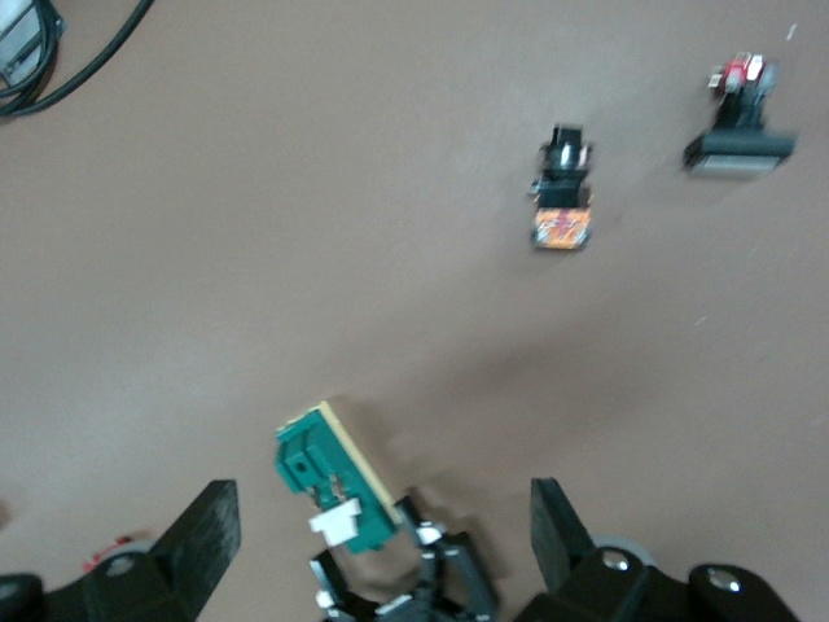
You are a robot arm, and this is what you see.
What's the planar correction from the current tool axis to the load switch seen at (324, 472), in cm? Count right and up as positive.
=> -5.7, -8.3
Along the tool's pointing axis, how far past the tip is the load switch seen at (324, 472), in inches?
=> 7.9
